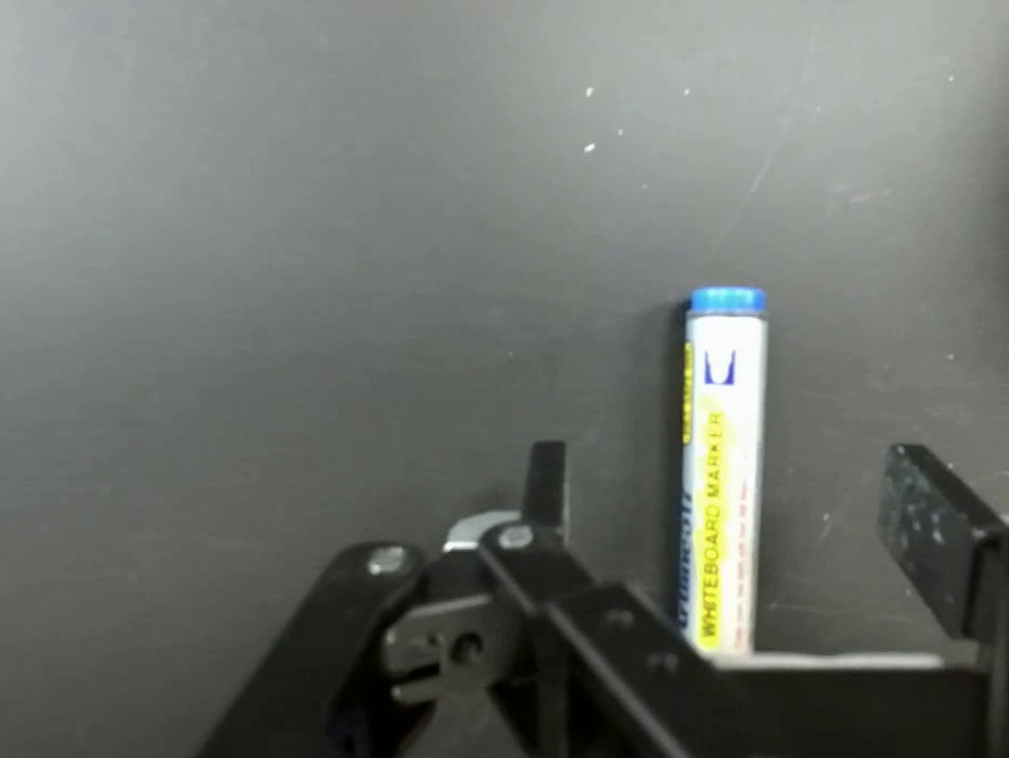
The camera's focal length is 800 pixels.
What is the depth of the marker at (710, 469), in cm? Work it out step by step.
Real size ≈ 1.7 cm
Edges: (683, 469), (759, 471)
Size in pixels = sqrt((759 - 683)^2 + (471 - 469)^2) = 76 px
Depth = focal length * real size / size in pixels = 800 * 1.7 / 76 = 17.9 cm
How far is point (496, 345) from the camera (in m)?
0.188
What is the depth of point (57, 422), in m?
0.170
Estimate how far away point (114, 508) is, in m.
0.173
